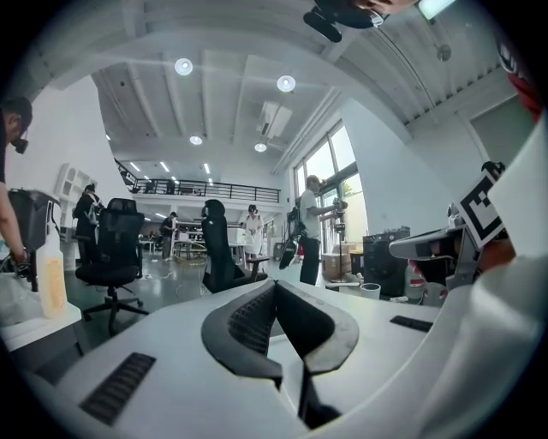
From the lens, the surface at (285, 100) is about 382 centimeters away.
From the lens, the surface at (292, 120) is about 464 centimeters away.
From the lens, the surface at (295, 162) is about 592 centimeters away.
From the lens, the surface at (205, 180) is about 606 centimeters away.
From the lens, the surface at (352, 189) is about 329 centimeters away.
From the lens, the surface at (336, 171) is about 374 centimeters away.
